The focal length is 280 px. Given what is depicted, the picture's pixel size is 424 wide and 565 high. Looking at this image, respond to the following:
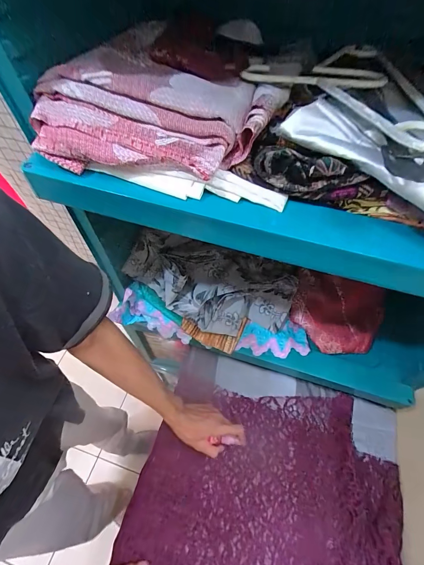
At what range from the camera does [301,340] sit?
64.7 centimetres

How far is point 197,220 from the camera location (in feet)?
1.017

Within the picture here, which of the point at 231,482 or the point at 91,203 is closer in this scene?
the point at 91,203

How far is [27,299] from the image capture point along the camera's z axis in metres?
0.273

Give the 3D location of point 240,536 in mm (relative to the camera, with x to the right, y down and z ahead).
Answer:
(53, 483, 528)

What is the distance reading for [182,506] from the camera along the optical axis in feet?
1.804

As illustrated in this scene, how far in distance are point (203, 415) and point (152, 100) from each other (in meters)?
0.533

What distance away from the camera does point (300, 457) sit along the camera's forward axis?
59.7cm

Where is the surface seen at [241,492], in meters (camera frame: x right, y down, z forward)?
(0.060, 0.427, 0.563)

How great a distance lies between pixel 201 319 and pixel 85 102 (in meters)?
0.435

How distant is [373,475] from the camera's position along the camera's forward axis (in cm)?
57.4

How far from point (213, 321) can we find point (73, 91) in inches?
17.24

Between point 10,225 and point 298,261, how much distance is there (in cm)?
28.0

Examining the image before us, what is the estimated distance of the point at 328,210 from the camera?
31.1 cm

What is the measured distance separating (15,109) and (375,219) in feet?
1.377

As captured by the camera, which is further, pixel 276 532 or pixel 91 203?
pixel 276 532

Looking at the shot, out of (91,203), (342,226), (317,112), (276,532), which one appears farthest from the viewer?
(276,532)

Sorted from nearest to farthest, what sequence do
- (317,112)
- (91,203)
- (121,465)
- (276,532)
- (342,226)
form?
(317,112) → (342,226) → (91,203) → (276,532) → (121,465)

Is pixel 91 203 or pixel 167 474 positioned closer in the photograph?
pixel 91 203

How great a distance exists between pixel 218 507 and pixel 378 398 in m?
0.402

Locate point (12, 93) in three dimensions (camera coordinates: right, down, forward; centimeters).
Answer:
(-21.4, -20.2, 29.7)

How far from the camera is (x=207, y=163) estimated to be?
11.61 inches

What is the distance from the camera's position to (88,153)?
30.7 centimetres
